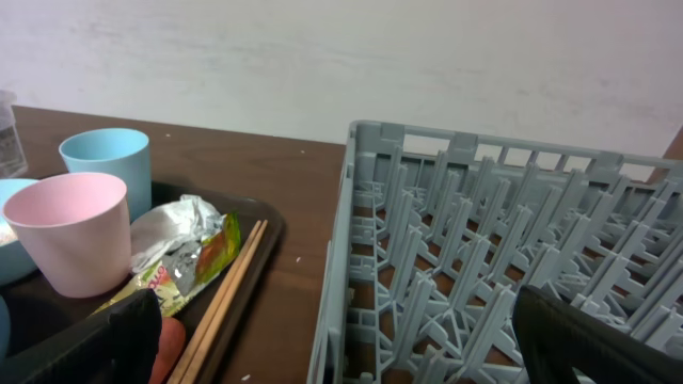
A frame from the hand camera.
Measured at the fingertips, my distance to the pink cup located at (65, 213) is 30.0cm.
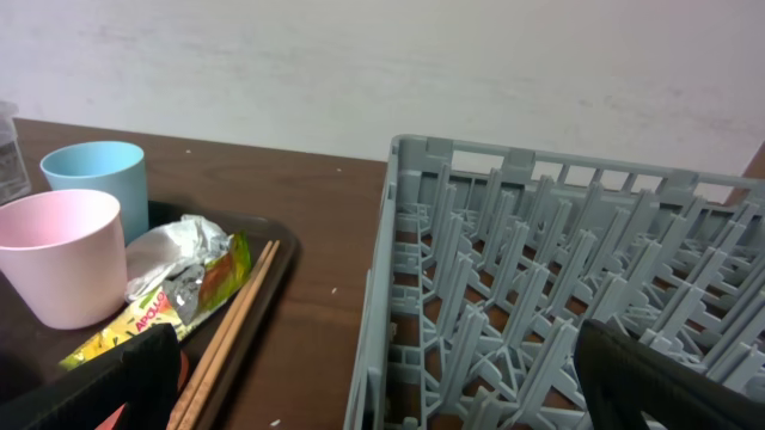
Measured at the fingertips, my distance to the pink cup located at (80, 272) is 24.6cm.
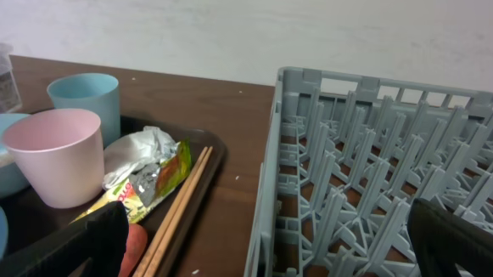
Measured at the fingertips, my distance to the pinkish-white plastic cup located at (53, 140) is 30.0cm.
